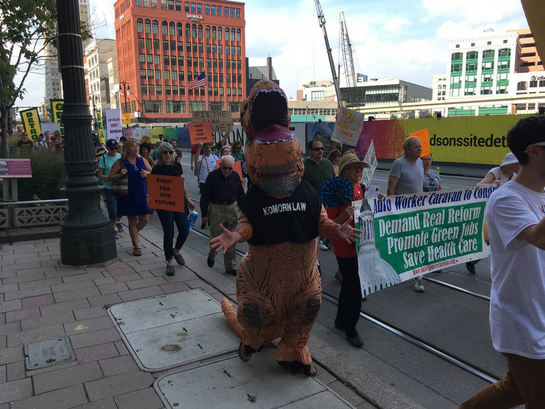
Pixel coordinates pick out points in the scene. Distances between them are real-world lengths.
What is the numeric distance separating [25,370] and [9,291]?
2.18 meters

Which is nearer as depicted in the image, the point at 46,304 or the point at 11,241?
the point at 46,304

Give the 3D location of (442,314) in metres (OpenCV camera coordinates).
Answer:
(1.95, 1.25, 4.74)

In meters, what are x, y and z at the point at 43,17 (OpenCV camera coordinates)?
(-5.68, -4.62, 10.26)

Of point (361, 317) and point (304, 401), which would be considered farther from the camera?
point (361, 317)

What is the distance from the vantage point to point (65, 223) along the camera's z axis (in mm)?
6270

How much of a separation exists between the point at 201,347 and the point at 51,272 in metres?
3.31

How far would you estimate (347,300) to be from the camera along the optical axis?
14.0 feet

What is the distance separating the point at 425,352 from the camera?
155 inches

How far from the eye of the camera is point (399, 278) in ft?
15.7

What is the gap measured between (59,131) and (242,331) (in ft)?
63.0

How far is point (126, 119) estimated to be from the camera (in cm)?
3903

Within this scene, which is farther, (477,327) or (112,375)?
(477,327)

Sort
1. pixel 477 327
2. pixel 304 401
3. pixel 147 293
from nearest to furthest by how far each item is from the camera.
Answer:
1. pixel 304 401
2. pixel 477 327
3. pixel 147 293

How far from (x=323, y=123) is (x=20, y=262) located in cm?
1854

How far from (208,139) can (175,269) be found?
4903 mm

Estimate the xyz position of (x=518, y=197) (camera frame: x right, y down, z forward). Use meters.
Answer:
(1.28, -0.04, 2.16)

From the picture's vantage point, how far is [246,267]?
344 centimetres

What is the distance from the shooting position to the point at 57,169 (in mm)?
9844

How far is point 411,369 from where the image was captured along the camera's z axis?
3658 mm

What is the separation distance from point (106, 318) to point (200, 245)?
138 inches

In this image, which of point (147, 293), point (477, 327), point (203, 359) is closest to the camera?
point (203, 359)

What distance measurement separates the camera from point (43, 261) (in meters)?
6.54
